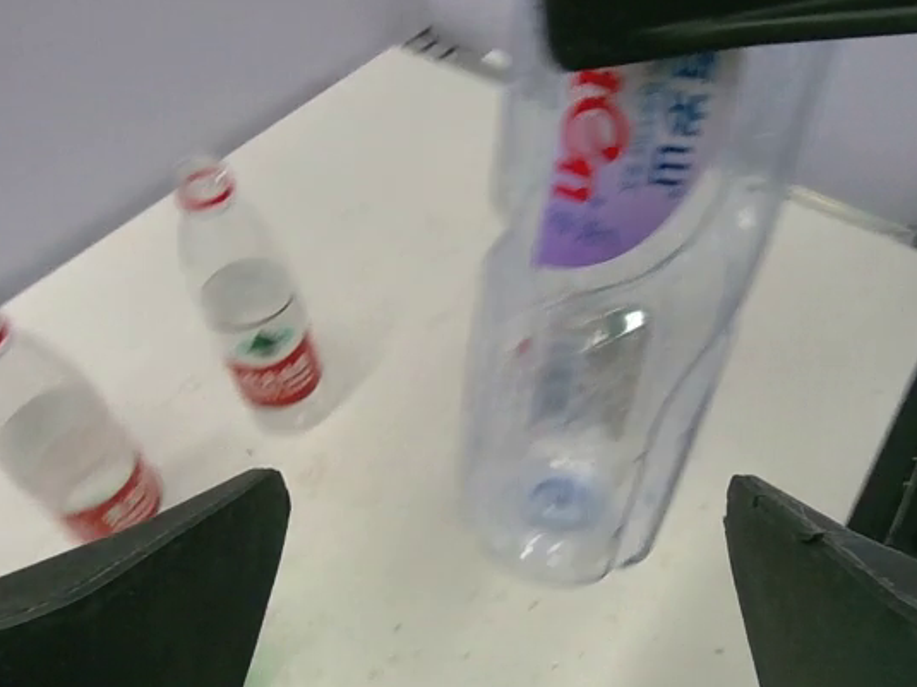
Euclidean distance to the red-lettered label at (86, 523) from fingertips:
402 millimetres
